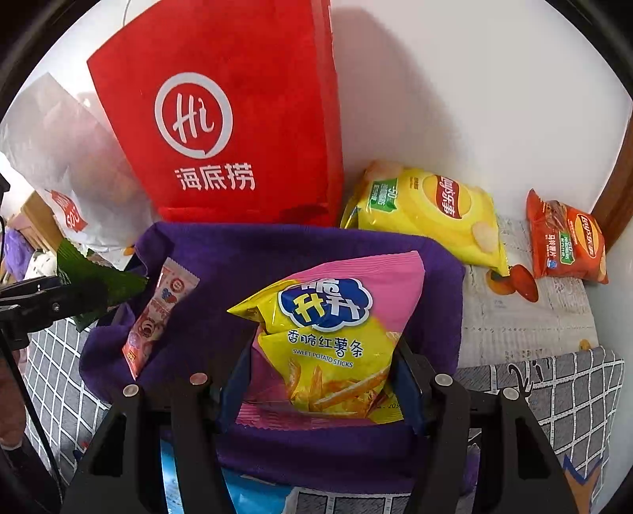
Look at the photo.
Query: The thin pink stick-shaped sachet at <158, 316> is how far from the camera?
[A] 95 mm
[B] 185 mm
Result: [B]
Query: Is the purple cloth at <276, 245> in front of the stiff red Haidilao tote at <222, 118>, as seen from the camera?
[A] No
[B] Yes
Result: [A]
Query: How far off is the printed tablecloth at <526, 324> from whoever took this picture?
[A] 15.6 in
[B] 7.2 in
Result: [B]
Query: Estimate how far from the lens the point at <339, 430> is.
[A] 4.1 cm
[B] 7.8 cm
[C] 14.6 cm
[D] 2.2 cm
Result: [C]
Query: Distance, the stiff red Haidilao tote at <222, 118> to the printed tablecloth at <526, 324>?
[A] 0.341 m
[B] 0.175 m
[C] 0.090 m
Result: [A]
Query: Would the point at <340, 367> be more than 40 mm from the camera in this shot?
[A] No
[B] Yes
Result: [B]
